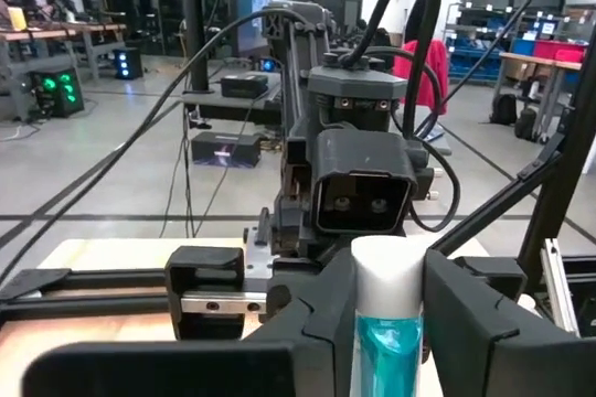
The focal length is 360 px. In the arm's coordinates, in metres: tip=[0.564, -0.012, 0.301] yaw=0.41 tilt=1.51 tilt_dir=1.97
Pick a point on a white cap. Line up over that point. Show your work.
White cap: at (389, 278)
Going straight down, the gripper lands at: (384, 264)
Offset right in the picture ≈ 0.000 m
Offset up in the picture ≈ -0.015 m
Picture right, in the arm's axes = (cos(yaw), sin(yaw)) = (cos(0.41), sin(0.41)) = (0.917, 0.399)
Picture up, in the arm's axes = (-sin(yaw), cos(yaw)) = (-0.399, 0.917)
Move = offset right * picture right + offset up * picture up = 0.000 * (0.917, 0.399) + (-0.015) * (-0.399, 0.917) = (0.006, -0.014) m
Goal = tip + move = (0.564, -0.012) + (0.006, -0.014) = (0.570, -0.026) m
Distance to move = sqrt(0.006^2 + (-0.014)^2) = 0.015 m
Lined up already (within 0.02 m)? 0.015 < 0.02, so yes
